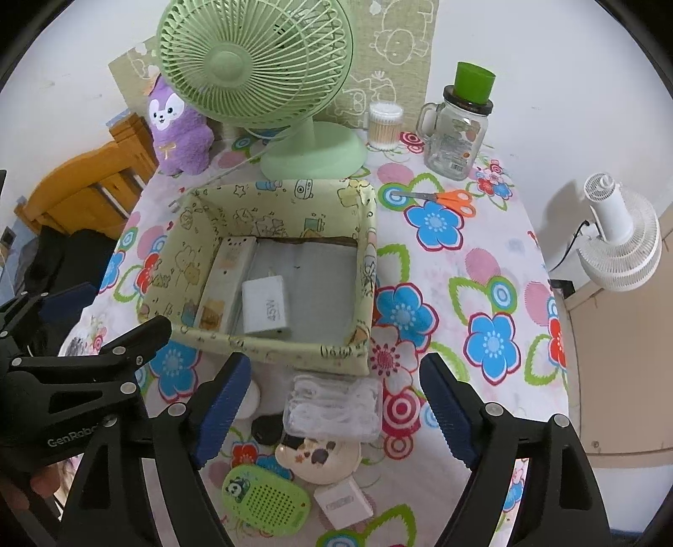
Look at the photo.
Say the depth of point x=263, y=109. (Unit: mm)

~211 mm.

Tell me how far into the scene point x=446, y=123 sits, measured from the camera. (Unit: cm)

~28 cm.

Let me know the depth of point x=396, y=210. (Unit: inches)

~13 in.

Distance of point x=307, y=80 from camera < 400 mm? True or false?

True.

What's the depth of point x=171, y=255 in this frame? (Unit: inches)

~8 in.

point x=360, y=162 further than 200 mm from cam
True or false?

True.

